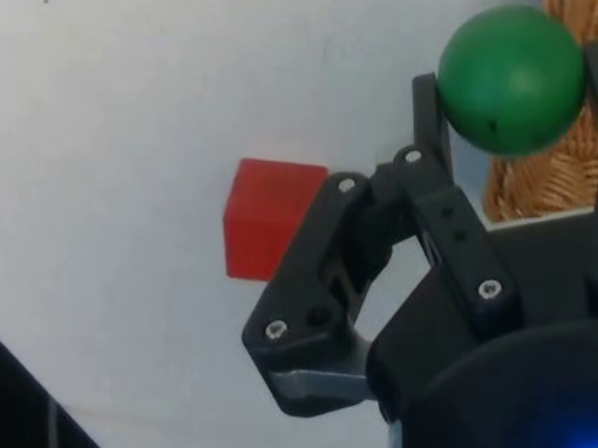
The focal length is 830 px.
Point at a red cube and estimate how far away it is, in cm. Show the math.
Pixel: (271, 193)
Opposite edges: (249, 278), (285, 162)
Size in the image = √((285 - 249)² + (278 - 162)²) = 121 px
True size ≈ 6.7 cm
Depth = focal length × true size / size in the image = 830 × 6.7 / 121 = 46.0 cm
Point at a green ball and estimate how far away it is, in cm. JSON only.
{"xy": [516, 83], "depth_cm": 20.0}
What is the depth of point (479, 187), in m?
0.476
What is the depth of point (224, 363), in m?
0.592
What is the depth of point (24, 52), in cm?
43.6
